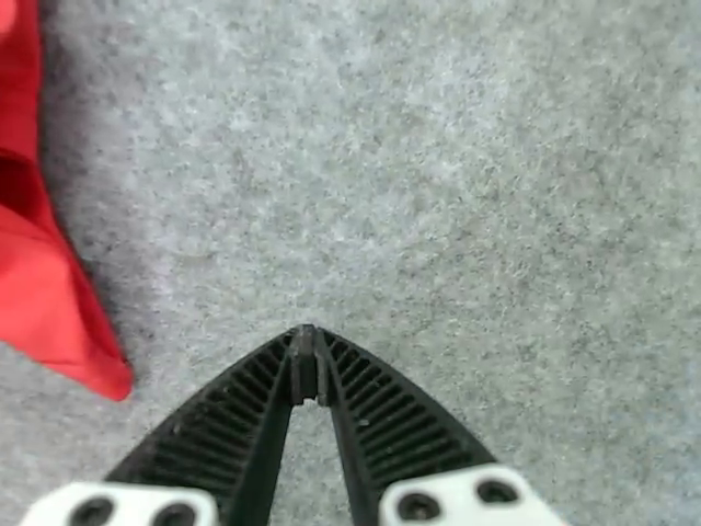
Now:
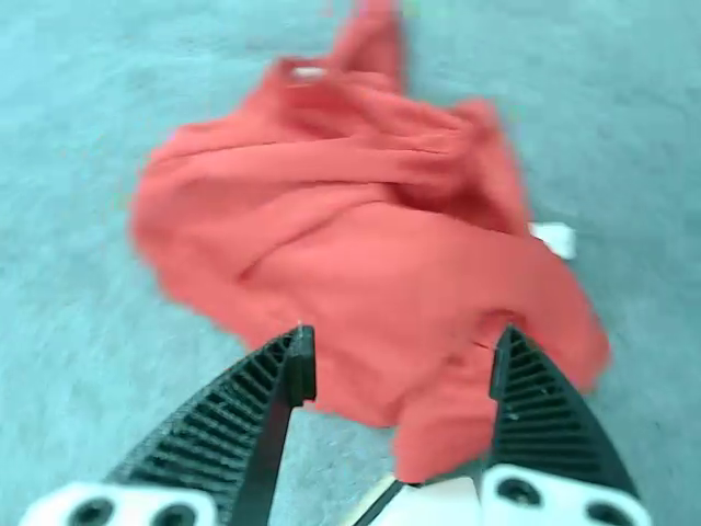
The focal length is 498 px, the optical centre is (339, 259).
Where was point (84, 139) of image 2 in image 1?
out of view
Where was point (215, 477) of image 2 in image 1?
on the gripper
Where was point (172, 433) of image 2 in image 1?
on the gripper
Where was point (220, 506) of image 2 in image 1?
on the gripper
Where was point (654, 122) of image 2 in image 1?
out of view
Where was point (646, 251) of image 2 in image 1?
out of view
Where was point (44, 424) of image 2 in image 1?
out of view
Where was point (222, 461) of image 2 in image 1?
on the gripper
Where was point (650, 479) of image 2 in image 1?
out of view
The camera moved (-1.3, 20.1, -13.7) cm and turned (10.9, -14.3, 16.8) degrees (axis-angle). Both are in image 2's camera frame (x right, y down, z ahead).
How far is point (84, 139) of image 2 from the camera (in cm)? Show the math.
Match in image 1: out of view, so can't triangulate
Depth by eye ≈ 29.5 cm
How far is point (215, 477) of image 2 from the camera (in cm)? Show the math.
Match in image 1: it moves with the camera, so can't triangulate
Depth by eye ≈ 8.3 cm
